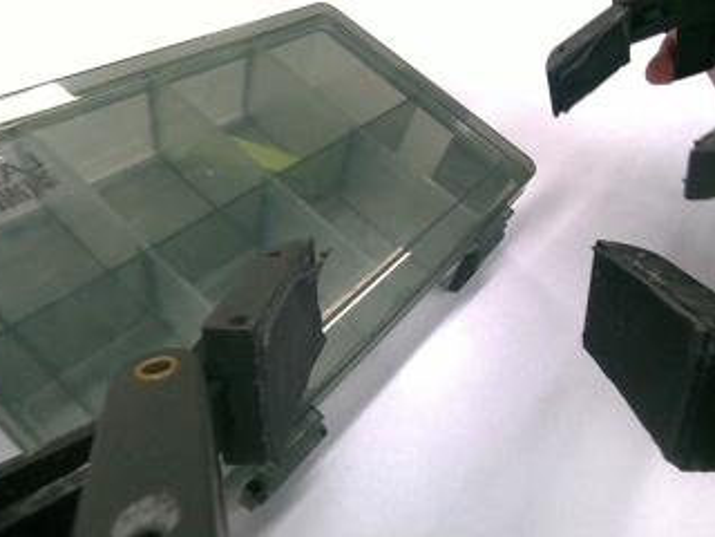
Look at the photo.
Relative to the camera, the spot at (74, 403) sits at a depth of 15.9 centimetres.
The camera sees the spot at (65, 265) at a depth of 14.7 centimetres.
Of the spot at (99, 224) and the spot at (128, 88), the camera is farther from the spot at (128, 88).
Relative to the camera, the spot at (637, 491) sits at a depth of 18.6 centimetres.
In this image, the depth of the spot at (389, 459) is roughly 17.1 centimetres.
